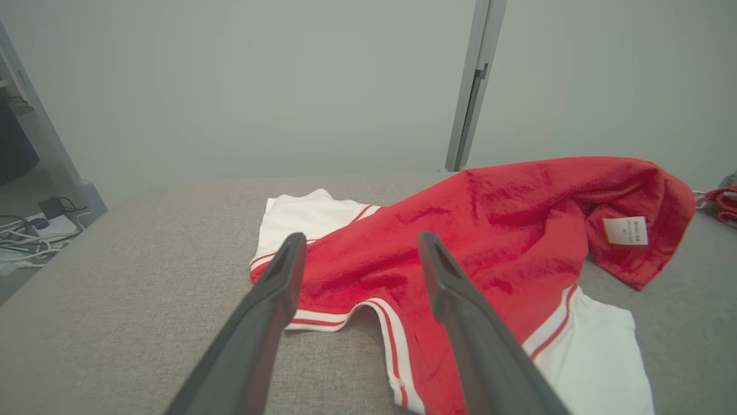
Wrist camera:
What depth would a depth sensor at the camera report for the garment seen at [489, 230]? approximately 30.3 centimeters
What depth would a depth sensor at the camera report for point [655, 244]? approximately 24.5 centimeters
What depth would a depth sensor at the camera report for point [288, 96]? approximately 64.8 centimeters
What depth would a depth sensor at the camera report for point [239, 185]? approximately 43.0 centimeters
